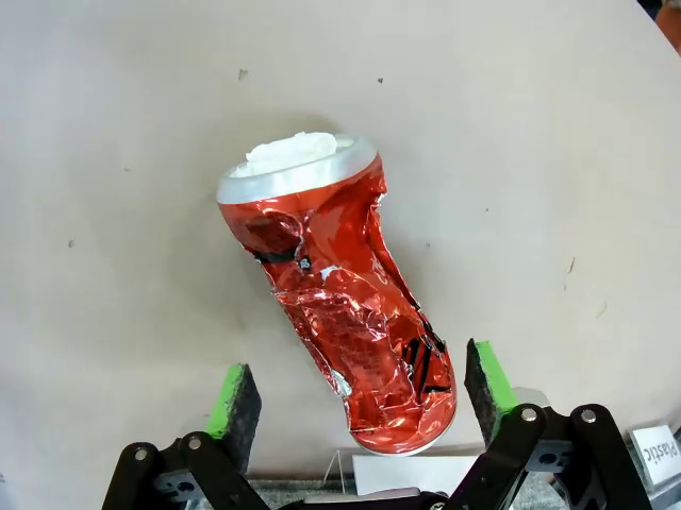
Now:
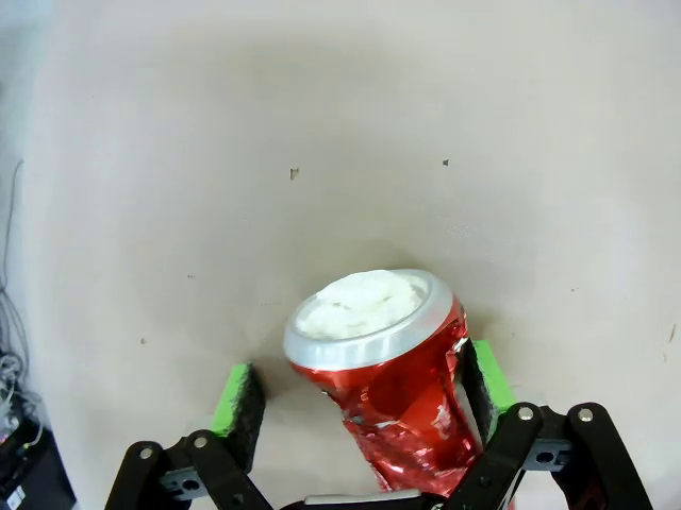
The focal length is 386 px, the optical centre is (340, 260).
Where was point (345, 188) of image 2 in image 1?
[289, 88]
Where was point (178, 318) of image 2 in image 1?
[112, 210]
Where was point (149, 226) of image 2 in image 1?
[95, 115]
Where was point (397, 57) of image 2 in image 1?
out of view
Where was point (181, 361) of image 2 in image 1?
[110, 258]
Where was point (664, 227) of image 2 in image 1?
[565, 163]
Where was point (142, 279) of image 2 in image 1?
[79, 170]
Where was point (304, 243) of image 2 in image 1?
[246, 135]
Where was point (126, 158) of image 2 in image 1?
[82, 48]
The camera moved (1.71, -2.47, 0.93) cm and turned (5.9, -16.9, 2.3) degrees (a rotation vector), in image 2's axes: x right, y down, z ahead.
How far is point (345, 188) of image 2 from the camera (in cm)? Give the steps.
Match in image 1: (289, 88)
Lens distortion: too large to triangulate
Estimated depth ~ 12.5 cm
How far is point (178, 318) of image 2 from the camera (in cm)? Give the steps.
Match in image 1: (112, 210)
Lens distortion: too large to triangulate
Estimated depth ~ 14.1 cm
